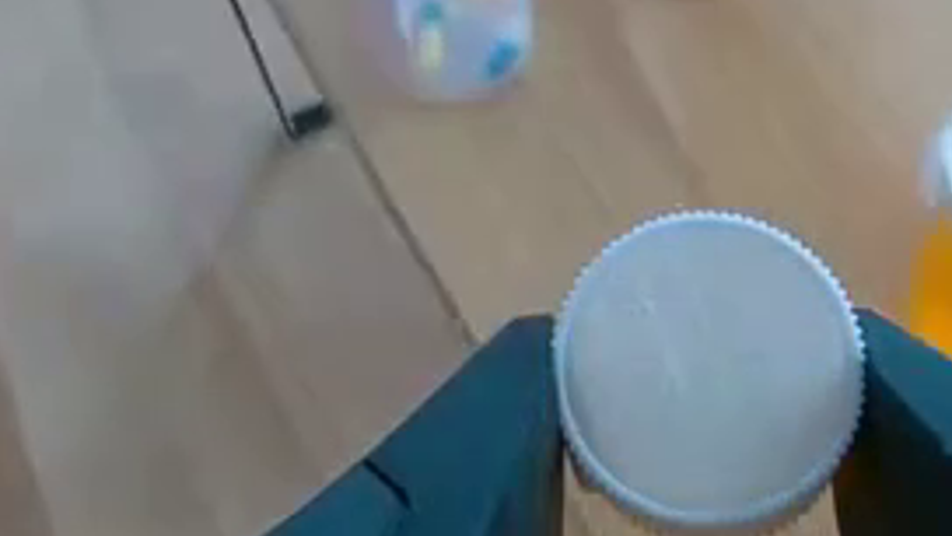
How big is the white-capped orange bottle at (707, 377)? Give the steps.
Actual size: about 2.6 cm
Edges: (707, 211), (707, 534)
Apparent size = 534 - 211 = 323 px
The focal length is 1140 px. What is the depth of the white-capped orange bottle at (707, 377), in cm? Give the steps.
Depth = focal length * actual size / apparent size = 1140 * 2.6 / 323 = 9.2 cm
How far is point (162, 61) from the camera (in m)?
0.43
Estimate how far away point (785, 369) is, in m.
0.09
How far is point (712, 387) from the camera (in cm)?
8.9
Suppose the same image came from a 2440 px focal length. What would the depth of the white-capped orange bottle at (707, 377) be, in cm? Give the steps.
Depth = focal length * actual size / apparent size = 2440 * 2.6 / 323 = 19.6 cm
